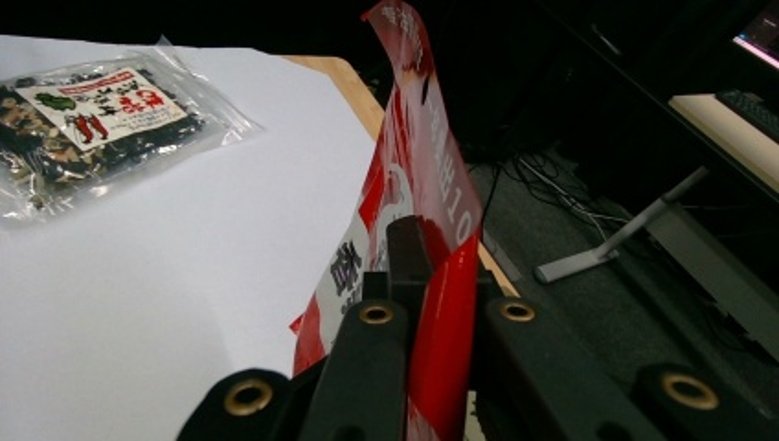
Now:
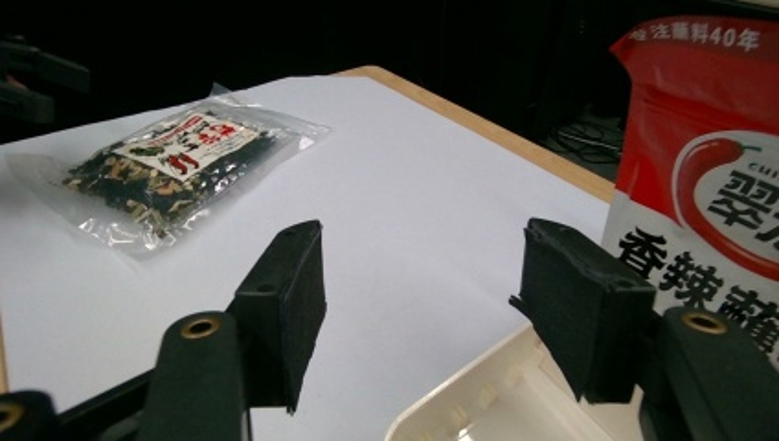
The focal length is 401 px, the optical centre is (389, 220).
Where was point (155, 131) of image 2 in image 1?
[76, 75]
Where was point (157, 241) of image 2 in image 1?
[30, 212]
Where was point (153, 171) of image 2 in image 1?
[53, 130]
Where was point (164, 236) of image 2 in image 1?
[41, 208]
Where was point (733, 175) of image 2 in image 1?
hidden
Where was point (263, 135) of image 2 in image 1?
[191, 117]
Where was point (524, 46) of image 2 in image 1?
[513, 71]
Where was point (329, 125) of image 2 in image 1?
[264, 124]
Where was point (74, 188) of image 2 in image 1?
out of view
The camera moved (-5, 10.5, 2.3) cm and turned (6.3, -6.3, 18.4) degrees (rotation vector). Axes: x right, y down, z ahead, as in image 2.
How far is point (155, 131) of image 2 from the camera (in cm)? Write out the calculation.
Same point in image 1: (76, 75)
Lens distortion: small
With the camera's turn undone = (76, 75) rotated by (-6.3, 6.3, -18.4) degrees = (127, 220)
Disparity in y = 220 - 131 = 89 px
Pixels from centre = 220 - 220 = 0 px
Depth = (focal length × move down - pixels from centre × move ahead) / disparity = (401 × 10.5 - 0 × 2.3) / 89 = (4210.5 - 0) / 89 = 4210.5 / 89 = 47.3 cm
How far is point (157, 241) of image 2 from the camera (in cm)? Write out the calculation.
Same point in image 1: (30, 212)
Lens distortion: small
With the camera's turn undone = (30, 212) rotated by (-6.3, 6.3, -18.4) degrees = (118, 354)
Disparity in y = 354 - 241 = 113 px
Pixels from centre = 354 - 220 = 134 px
Depth = (focal length × move down - pixels from centre × move ahead) / disparity = (401 × 10.5 - 134 × 2.3) / 113 = (4210.5 - 308.2) / 113 = 3902.3 / 113 = 34.5 cm
